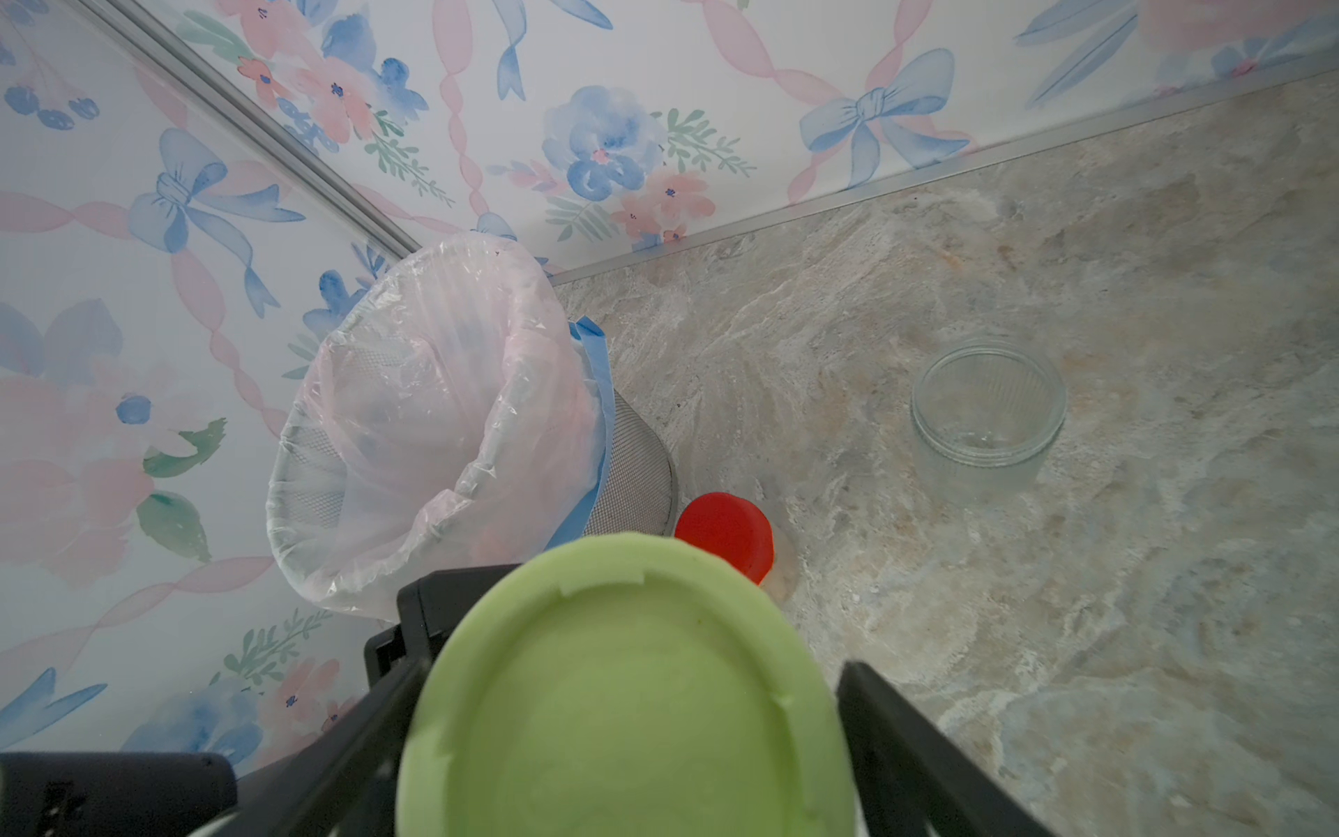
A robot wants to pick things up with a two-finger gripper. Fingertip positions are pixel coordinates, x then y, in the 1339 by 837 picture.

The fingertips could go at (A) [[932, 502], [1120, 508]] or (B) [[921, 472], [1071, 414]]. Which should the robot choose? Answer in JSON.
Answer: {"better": "B", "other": "misses"}

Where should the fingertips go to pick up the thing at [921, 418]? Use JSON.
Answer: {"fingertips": [[904, 408], [1067, 434]]}

